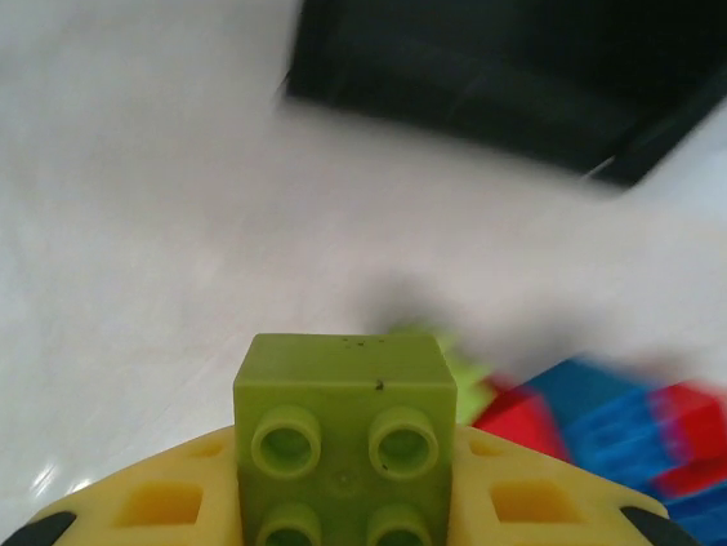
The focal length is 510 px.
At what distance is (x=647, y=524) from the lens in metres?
0.062

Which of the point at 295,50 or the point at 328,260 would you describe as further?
the point at 328,260

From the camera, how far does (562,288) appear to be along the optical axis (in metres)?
0.206

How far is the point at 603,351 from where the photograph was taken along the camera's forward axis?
21.3 centimetres

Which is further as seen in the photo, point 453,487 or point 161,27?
point 161,27

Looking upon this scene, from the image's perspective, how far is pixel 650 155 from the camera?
0.159 m

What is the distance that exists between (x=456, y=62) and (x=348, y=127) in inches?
2.01

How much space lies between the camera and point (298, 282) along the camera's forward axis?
7.21 inches

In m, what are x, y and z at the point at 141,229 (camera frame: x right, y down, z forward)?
(-0.076, -0.015, 0.170)

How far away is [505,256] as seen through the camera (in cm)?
20.0

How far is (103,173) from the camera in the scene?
0.166 m

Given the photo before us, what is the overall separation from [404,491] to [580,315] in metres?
0.158

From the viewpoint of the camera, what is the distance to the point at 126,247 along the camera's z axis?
169 mm

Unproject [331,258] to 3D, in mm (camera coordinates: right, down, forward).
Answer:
(-12, -5, 185)

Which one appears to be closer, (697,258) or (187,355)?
(187,355)

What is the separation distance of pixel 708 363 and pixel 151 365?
229mm

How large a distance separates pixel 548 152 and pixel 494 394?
0.086 meters
